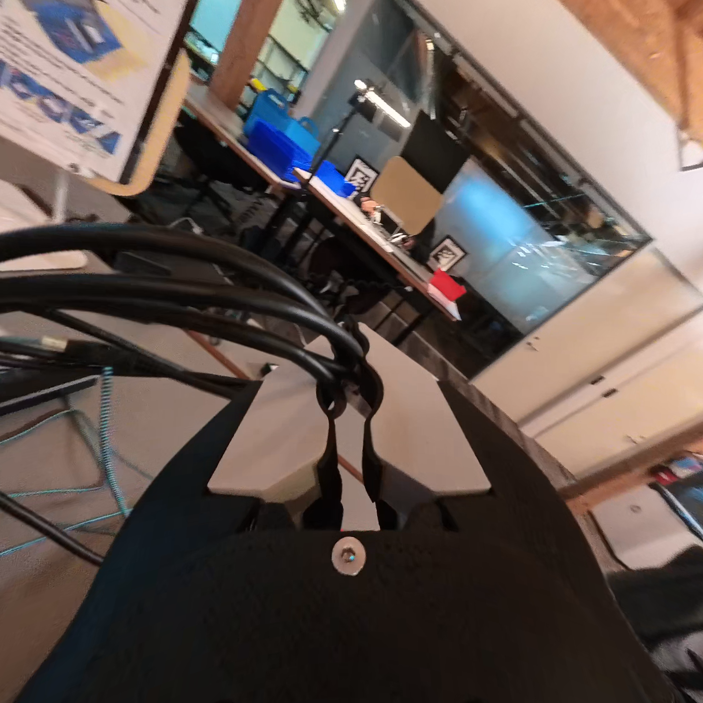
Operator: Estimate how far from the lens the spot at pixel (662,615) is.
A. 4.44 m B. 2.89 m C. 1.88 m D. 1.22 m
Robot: D
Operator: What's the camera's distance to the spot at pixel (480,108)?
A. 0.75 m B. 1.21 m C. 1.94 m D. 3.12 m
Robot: D
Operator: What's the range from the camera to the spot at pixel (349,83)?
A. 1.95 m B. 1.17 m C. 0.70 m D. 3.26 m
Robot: D
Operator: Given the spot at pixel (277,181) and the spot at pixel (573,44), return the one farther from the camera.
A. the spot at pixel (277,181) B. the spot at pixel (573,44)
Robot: B
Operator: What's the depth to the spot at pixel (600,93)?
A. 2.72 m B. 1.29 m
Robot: A
